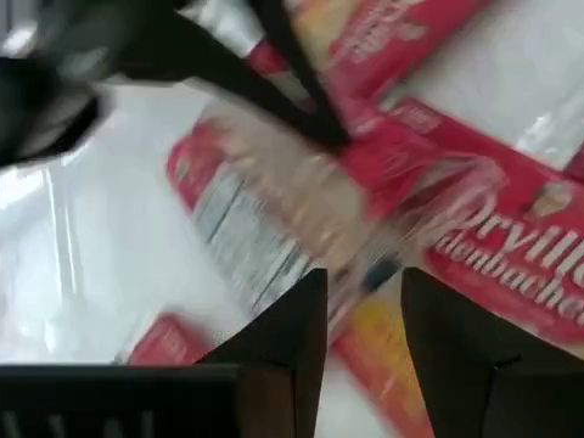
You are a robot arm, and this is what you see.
Q: how far is it the point at (381,259) to the point at (297,348)
Options: 8 centimeters | 4 centimeters | 17 centimeters
A: 8 centimeters
Q: depth of the point at (190,108)
Options: 28 centimeters | 53 centimeters
A: 28 centimeters
Q: Estimate the distance between the camera and the point at (347,256).
Options: 4 centimeters | 8 centimeters | 14 centimeters | 25 centimeters
A: 14 centimeters
